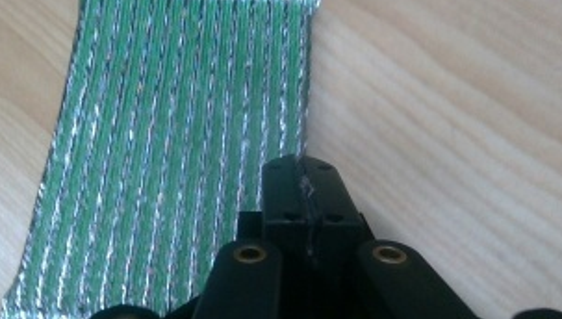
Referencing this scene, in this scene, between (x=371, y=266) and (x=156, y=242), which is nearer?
(x=371, y=266)

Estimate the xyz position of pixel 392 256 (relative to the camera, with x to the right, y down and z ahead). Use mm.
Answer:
(20, 18, 75)

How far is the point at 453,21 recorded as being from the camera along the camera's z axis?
174 mm

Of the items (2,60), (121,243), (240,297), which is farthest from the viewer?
(2,60)

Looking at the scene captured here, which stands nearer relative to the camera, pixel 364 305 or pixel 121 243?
pixel 364 305

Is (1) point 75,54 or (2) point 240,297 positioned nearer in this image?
(2) point 240,297

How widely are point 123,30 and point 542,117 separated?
0.17m

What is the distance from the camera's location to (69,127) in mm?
144

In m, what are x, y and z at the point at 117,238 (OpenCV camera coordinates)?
(-0.055, 0.026, 0.131)

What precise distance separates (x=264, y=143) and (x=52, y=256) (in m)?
0.08

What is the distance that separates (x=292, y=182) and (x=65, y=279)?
0.09m

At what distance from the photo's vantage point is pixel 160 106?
14.9cm

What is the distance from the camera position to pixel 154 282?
0.13m

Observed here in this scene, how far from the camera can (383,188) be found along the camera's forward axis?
0.15m

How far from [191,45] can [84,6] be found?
48mm

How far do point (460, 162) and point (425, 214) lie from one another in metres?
0.03

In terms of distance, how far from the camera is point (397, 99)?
15.9 centimetres

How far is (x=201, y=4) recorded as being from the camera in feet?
0.54

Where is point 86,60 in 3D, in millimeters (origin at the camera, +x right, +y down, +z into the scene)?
(-76, -39, 154)

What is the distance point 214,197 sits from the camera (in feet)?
0.46

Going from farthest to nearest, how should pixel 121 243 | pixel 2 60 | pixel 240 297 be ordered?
pixel 2 60 > pixel 121 243 > pixel 240 297

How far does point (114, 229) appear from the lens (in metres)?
0.13

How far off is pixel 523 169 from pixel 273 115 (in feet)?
0.31
